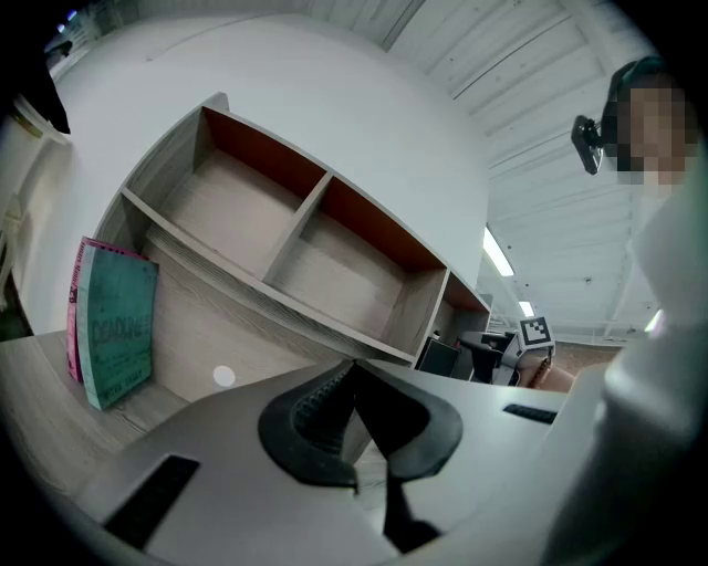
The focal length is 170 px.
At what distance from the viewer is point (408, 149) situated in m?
0.508

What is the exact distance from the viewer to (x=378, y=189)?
0.442 metres

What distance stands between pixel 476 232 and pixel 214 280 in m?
0.945

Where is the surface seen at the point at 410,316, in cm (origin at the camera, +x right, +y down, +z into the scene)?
(13.6, 8.5, 36.6)

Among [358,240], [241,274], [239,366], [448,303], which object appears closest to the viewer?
[241,274]

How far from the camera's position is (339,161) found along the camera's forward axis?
1.308 ft

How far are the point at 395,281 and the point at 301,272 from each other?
0.817 ft

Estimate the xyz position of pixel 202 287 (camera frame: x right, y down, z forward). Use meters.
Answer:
(-0.303, 0.016, 0.273)

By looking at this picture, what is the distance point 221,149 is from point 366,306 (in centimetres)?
53.5

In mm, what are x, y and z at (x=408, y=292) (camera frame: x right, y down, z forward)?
(148, 32, 420)

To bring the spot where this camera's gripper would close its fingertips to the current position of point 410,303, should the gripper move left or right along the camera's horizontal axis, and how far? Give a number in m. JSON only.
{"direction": "right", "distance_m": 0.136}

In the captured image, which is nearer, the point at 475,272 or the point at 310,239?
the point at 310,239

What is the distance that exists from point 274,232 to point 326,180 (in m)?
0.166

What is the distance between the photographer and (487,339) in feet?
0.898

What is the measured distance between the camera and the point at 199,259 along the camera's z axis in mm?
267

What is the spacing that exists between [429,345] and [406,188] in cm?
46.6

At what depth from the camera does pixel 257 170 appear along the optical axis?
1.038 feet

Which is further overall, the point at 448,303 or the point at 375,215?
the point at 448,303

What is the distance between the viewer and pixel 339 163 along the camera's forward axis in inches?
15.68

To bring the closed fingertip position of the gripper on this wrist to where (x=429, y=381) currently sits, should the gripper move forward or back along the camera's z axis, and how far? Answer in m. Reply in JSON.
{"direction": "back", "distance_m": 0.038}

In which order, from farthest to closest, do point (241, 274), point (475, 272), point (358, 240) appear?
point (475, 272)
point (358, 240)
point (241, 274)

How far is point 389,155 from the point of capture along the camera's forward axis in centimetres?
47.0

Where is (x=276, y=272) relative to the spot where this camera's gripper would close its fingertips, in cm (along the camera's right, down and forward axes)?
(-15.9, -6.8, 20.5)

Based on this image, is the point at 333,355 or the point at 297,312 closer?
the point at 297,312

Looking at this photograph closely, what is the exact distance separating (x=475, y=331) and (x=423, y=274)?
0.876ft

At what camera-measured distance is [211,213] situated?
0.283 m

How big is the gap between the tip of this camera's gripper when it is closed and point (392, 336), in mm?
302
